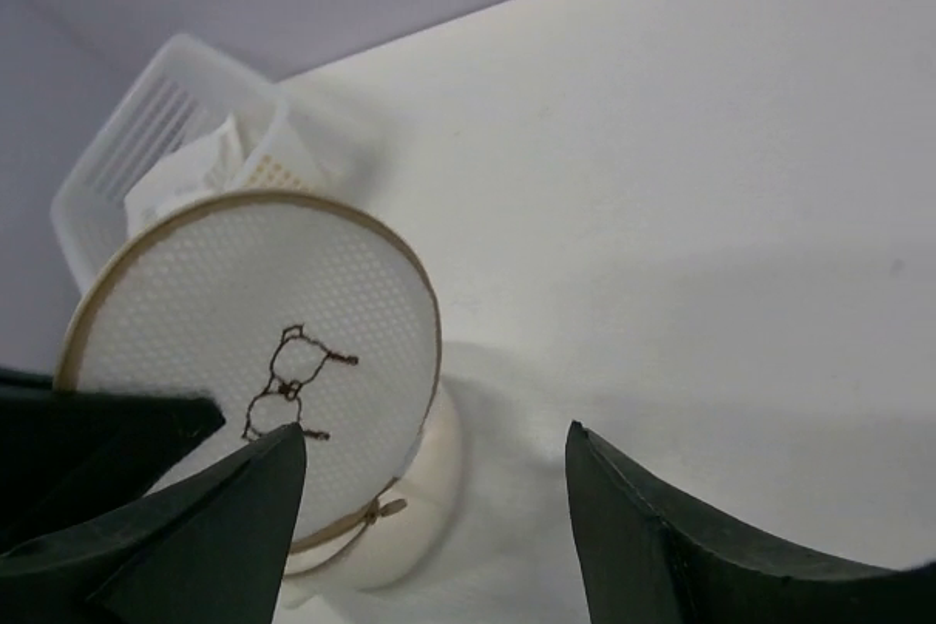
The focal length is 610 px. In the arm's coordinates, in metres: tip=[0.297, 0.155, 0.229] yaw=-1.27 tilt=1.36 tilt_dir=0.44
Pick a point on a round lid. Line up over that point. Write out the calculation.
Round lid: at (281, 306)
Spot straight below the gripper: (679, 553)
Offset right in the image ≈ -0.092 m
Offset up in the image ≈ 0.080 m
Image right, in the arm's axes = (cos(yaw), sin(yaw)) = (cos(-1.27), sin(-1.27)) = (0.296, -0.955)
Image up, in the arm's axes = (-sin(yaw), cos(yaw)) = (0.955, 0.296)
Move = offset right × image right + offset up × image up = -0.092 × (0.296, -0.955) + 0.080 × (0.955, 0.296) = (0.049, 0.112) m
New position = tip + move = (0.297, 0.155) + (0.049, 0.112) = (0.346, 0.267) m
Distance to move = √(0.049² + 0.112²) = 0.122 m
Lined up before moving (within 0.02 m)? 0.122 ≥ 0.02, so no
